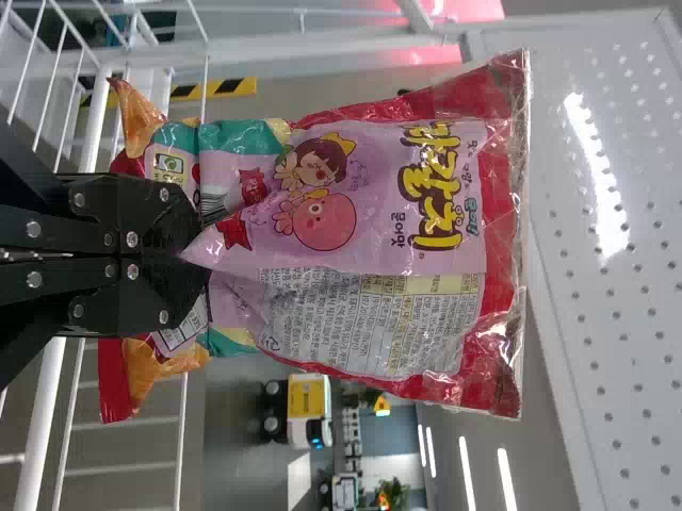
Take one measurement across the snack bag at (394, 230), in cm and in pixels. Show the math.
Physical span: about 13.4 cm
Endpoints: (210, 226), (520, 234)
Span in pixels = sqrt((520 - 210)^2 + (234 - 226)^2) = 310 px
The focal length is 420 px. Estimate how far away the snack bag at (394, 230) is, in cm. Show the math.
Depth = focal length * physical span / span in pixels = 420 * 13.4 / 310 = 18.2 cm
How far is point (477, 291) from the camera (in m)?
0.18
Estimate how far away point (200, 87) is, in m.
1.68
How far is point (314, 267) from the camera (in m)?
0.17
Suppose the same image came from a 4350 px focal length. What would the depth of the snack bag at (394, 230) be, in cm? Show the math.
Depth = focal length * physical span / span in pixels = 4350 * 13.4 / 310 = 188.0 cm
